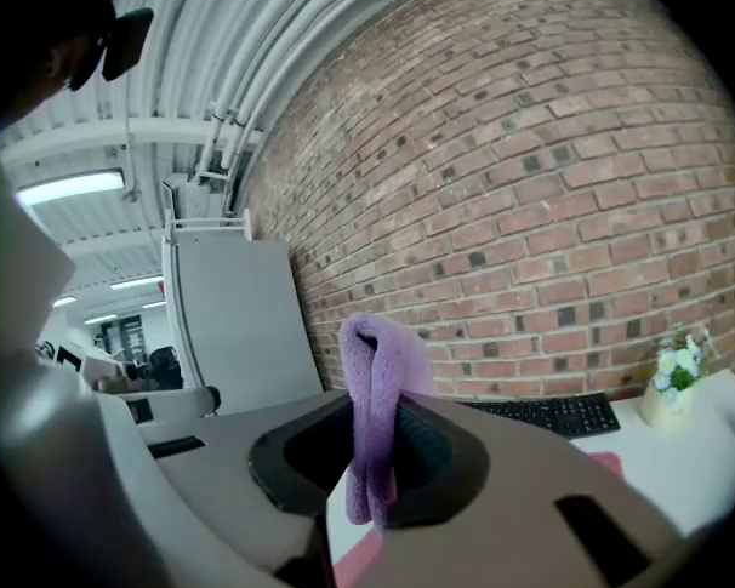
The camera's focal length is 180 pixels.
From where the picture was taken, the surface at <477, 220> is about 38.5 cm away.
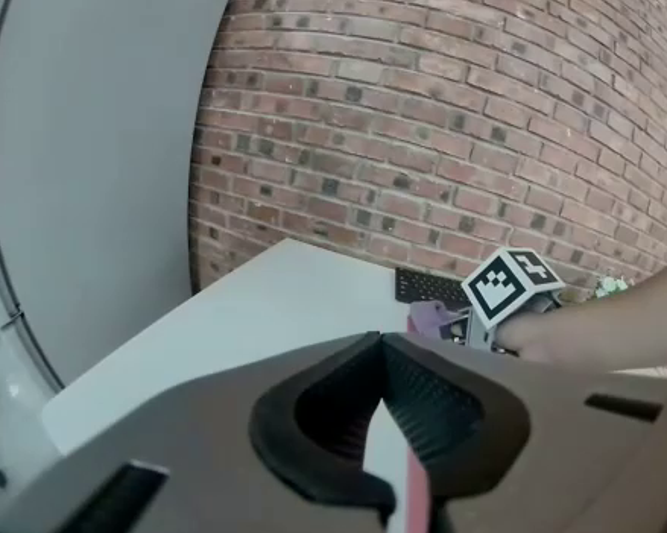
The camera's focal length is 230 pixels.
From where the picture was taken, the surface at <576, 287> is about 46.8 cm away.
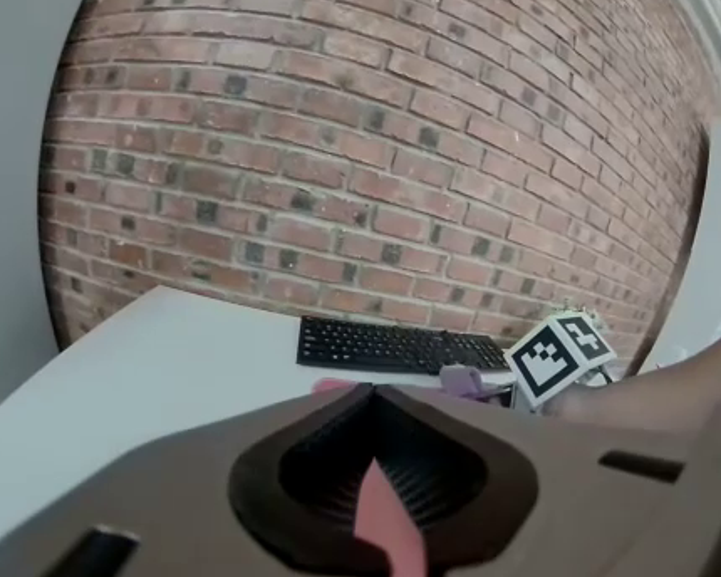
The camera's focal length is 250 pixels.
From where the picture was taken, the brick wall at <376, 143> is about 40.4 cm away.
